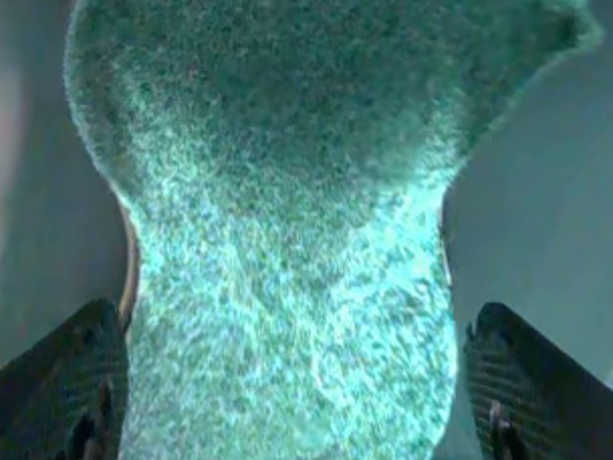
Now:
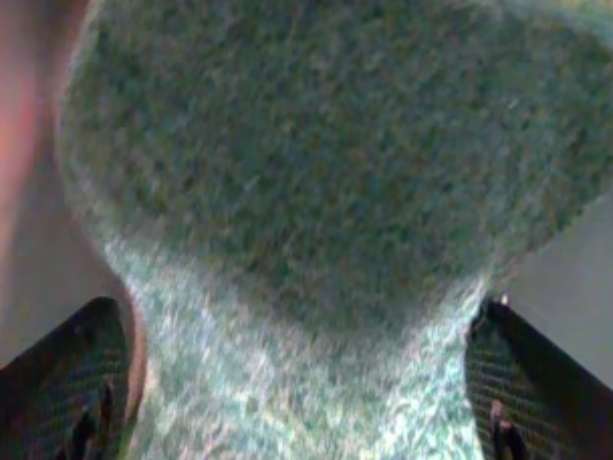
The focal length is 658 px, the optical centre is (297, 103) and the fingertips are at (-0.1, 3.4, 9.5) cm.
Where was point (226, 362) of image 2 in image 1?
[203, 260]
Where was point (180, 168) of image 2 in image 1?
[161, 89]
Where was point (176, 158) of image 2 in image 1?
[158, 81]
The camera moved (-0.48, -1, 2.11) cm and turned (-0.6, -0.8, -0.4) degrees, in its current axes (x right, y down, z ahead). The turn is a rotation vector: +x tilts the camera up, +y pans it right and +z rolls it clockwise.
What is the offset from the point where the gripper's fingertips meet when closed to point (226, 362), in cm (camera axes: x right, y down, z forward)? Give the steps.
In image 1: (203, 260)
Lens distortion: small
With the camera's turn undone = (203, 260) rotated by (0.6, 0.8, 0.4) degrees = (212, 252)
Disparity in y = 252 - 362 = -110 px
Pixels from centre = 252 - 103 = 149 px
Depth = (focal length * move down - pixels from centre * move ahead) / disparity = (658 * (-1) - 149 * 2.11) / (-110) = (-658 - 314.39) / (-110) = -972.39 / (-110) = 8.8 cm
Right of the camera = (x - centre x) * depth / focal length = (226 - 297) * 8.8 / 658 = -0.9 cm
Down from the camera = (y - centre y) * depth / focal length = (362 - 103) * 8.8 / 658 = 3.5 cm
From the fingertips = (right, down, depth) - fingertips = (-0.9, 3.5, 8.8) - (-0.1, 3.4, 9.5) = (-0.8, 0.1, -0.7) cm
Between the fingers? yes
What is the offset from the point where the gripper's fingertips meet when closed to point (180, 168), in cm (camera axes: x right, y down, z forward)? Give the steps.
In image 1: (161, 89)
Lens distortion: small
With the camera's turn undone = (161, 89) rotated by (0.6, 0.8, 0.4) degrees = (171, 81)
Disparity in y = 81 - 168 = -87 px
Pixels from centre = 81 - 103 = -22 px
Depth = (focal length * move down - pixels from centre * move ahead) / disparity = (658 * (-1) - (-22) * 2.11) / (-87) = (-658 - (-46.42)) / (-87) = -611.58 / (-87) = 7.0 cm
Right of the camera = (x - centre x) * depth / focal length = (180 - 297) * 7.0 / 658 = -1.2 cm
Down from the camera = (y - centre y) * depth / focal length = (168 - 103) * 7.0 / 658 = 0.7 cm
From the fingertips = (right, down, depth) - fingertips = (-1.2, 0.7, 7.0) - (-0.1, 3.4, 9.5) = (-1.1, -2.7, -2.5) cm
Between the fingers? no
